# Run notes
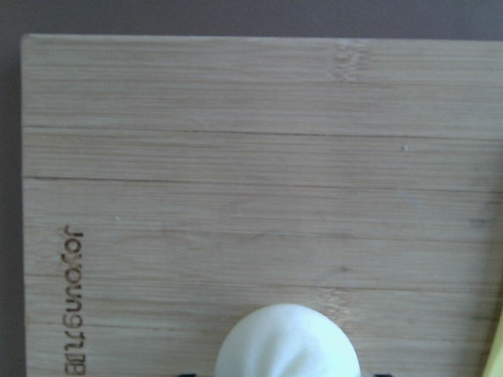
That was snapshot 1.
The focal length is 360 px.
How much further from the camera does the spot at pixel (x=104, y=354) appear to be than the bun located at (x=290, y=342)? about 2.5 centimetres
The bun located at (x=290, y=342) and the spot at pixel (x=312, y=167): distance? about 7.2 centimetres
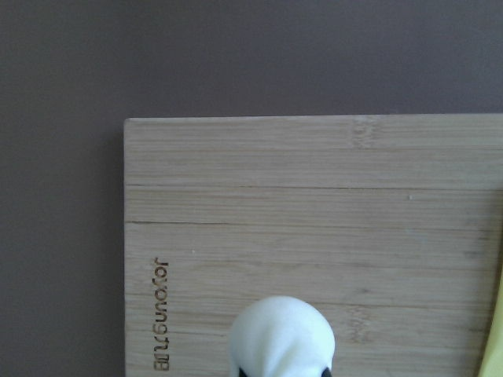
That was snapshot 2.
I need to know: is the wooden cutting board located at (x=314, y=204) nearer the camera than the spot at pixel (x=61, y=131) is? yes
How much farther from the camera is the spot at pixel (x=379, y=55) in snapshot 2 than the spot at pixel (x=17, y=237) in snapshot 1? 3.9 centimetres
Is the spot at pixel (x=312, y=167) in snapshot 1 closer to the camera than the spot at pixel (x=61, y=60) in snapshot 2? yes
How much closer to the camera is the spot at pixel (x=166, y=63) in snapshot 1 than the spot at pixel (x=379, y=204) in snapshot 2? 5.0 centimetres
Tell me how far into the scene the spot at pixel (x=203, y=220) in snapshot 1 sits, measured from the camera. about 16.1 centimetres
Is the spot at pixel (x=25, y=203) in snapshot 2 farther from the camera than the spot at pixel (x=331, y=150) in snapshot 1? yes
